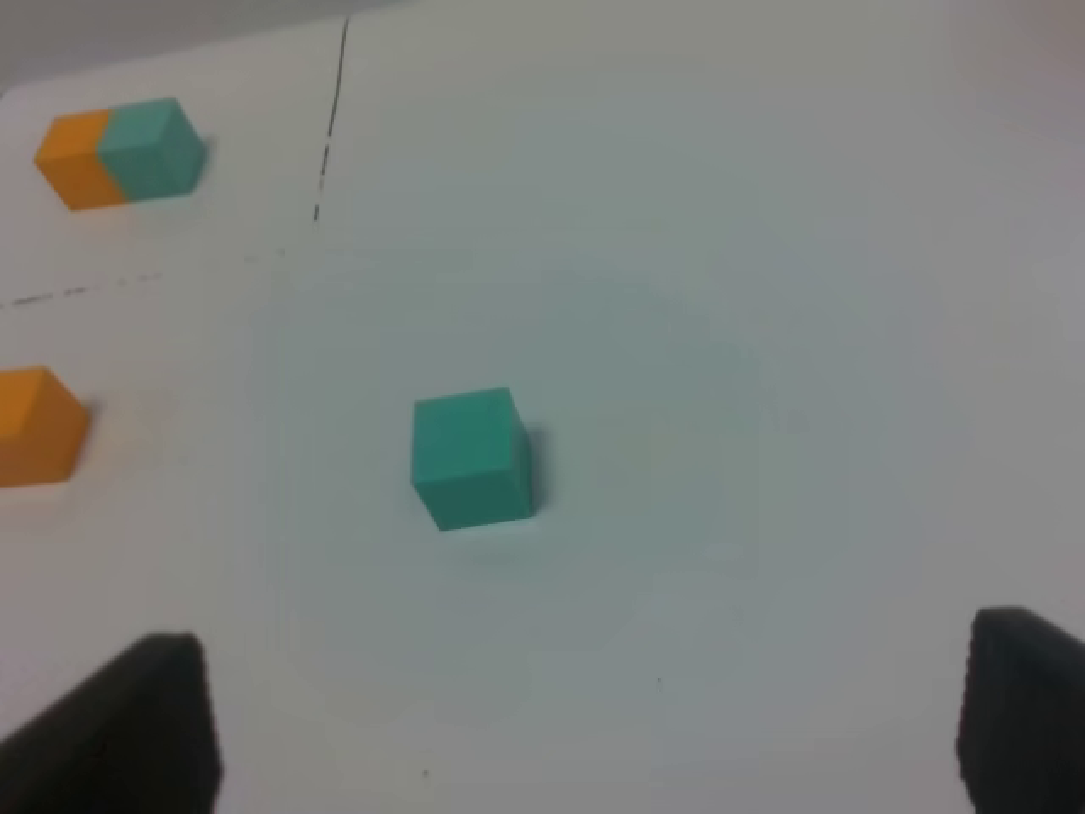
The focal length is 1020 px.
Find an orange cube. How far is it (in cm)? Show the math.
Location: (34, 426)
Edges: (45, 368), (45, 484)
Span in pixels = 484 - 368 = 116 px
Actual span ~ 5.4 cm
Depth = focal length * actual span / span in pixels = 1020 * 5.4 / 116 = 47.5 cm
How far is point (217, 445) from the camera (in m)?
0.480
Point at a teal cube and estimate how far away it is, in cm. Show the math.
Location: (472, 460)
Edges: (461, 395), (481, 524)
Span in pixels = sqrt((481 - 461)**2 + (524 - 395)**2) = 131 px
Actual span ~ 5.4 cm
Depth = focal length * actual span / span in pixels = 1020 * 5.4 / 131 = 42.0 cm
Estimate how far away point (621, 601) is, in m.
0.389
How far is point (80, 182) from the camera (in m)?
0.602
